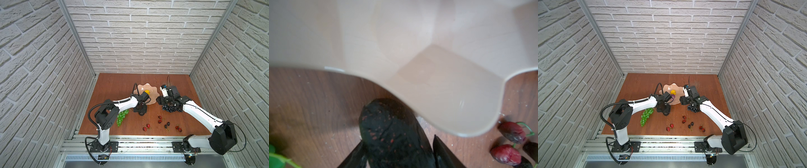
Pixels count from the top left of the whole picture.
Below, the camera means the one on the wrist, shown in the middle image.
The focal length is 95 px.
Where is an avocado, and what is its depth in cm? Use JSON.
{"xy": [385, 119], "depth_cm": 6.8}
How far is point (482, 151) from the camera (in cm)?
16.1
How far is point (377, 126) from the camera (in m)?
0.066
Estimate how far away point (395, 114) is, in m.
0.071
